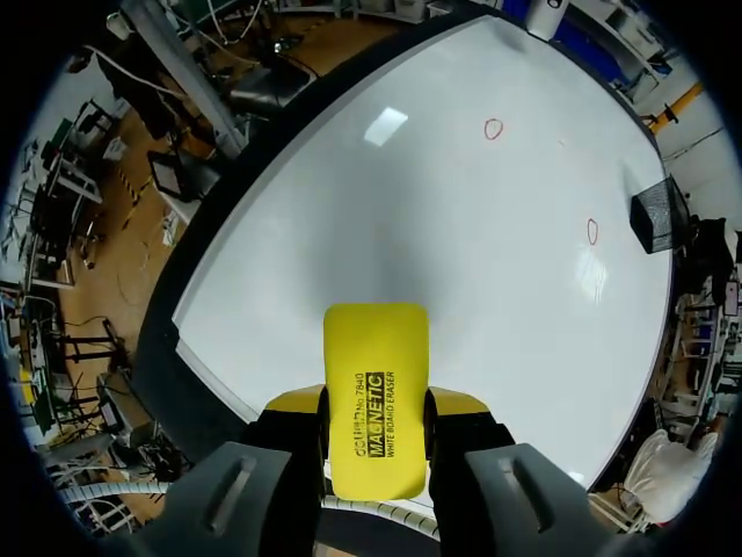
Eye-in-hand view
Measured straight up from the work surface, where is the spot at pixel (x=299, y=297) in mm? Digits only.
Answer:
0
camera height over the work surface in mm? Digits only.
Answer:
187
